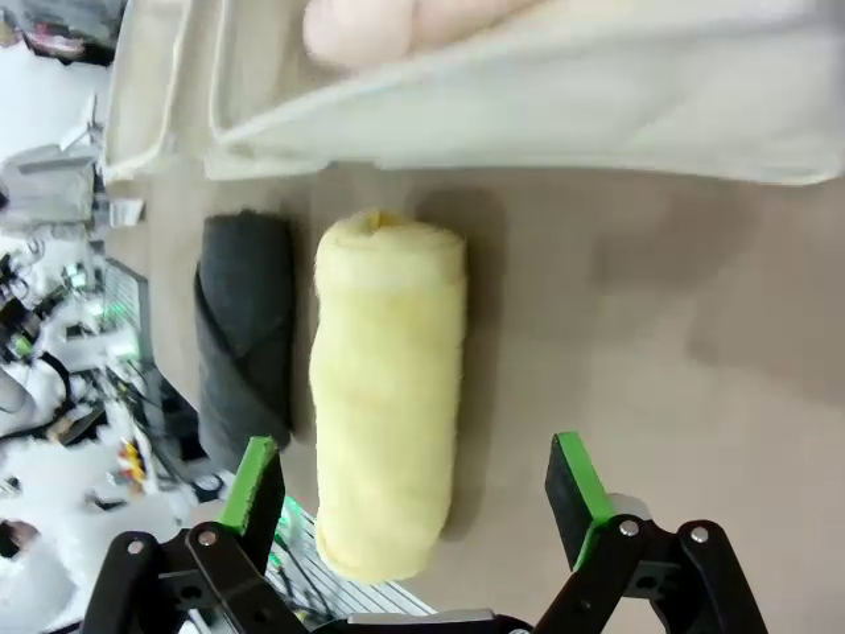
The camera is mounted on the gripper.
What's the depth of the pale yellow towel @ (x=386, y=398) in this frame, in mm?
235 mm
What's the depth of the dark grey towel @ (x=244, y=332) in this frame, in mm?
358 mm
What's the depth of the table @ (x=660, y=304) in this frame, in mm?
192 mm
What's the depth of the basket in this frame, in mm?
135 mm
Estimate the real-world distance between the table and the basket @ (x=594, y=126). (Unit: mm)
92 mm
